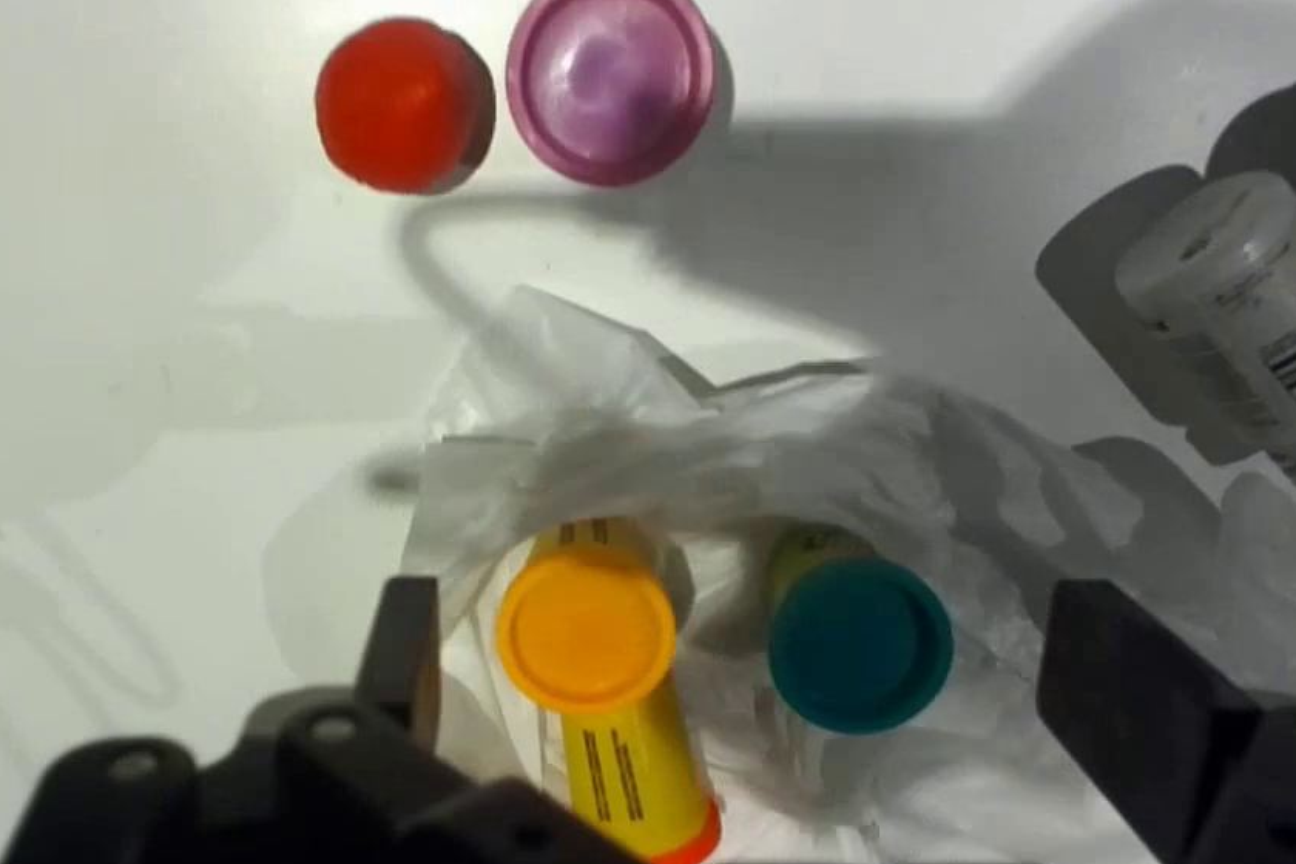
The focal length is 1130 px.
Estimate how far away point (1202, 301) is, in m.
0.29
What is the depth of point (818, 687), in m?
0.32
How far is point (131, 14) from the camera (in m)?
0.33
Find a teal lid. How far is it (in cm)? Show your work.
Pixel: (860, 630)
Edges: (769, 646), (952, 646)
Apparent span = 952 - 769 = 183 px
Real span ≈ 4.9 cm
Depth = focal length * real span / apparent span = 1130 * 4.9 / 183 = 30.3 cm
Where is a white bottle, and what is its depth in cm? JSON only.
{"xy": [1244, 287], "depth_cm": 28.5}
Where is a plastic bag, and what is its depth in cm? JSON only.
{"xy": [579, 429], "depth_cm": 33.0}
